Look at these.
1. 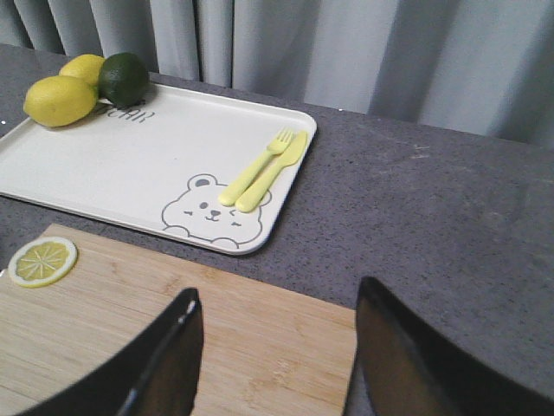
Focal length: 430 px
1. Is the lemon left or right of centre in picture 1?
left
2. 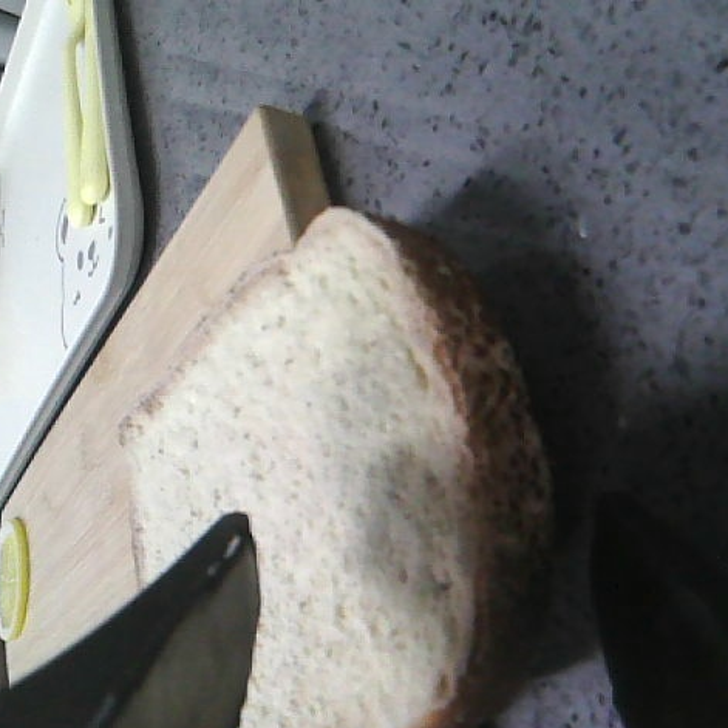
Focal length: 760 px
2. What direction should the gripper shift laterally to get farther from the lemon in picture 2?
right
